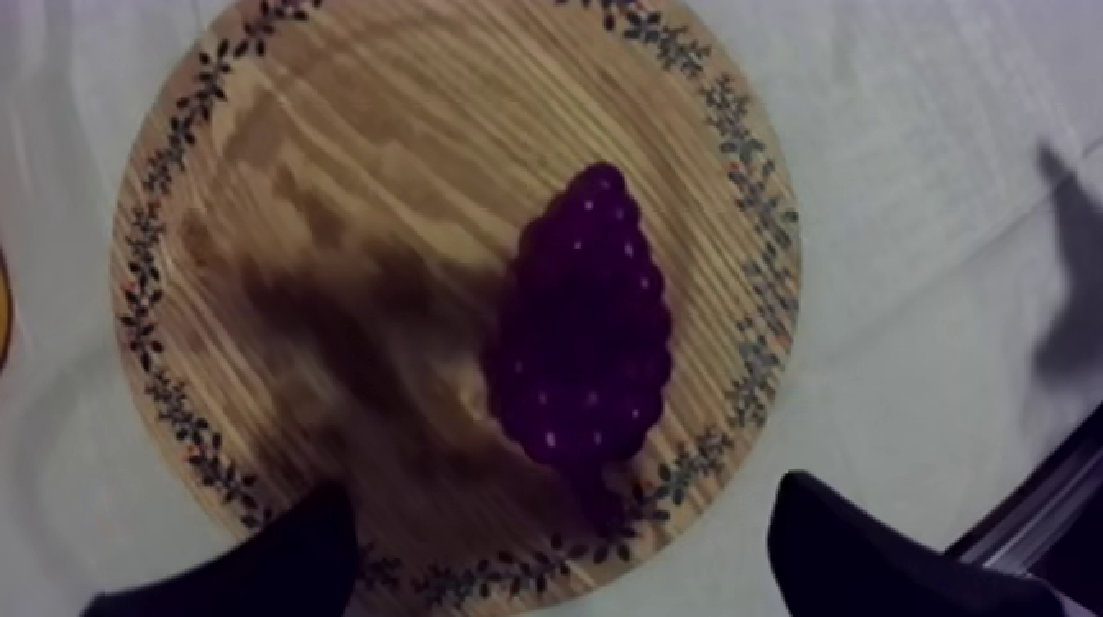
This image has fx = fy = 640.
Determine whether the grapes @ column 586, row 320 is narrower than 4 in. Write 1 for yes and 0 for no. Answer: 1
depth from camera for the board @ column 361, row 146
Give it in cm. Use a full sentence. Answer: The board @ column 361, row 146 has a depth from the camera of 27.5 cm.
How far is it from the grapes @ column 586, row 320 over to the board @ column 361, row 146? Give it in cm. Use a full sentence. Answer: The vector from the grapes @ column 586, row 320 to the board @ column 361, row 146 has a length of 12.9 cm.
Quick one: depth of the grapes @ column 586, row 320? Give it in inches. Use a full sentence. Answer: The grapes @ column 586, row 320 has a depth from the camera of 10.7 in.
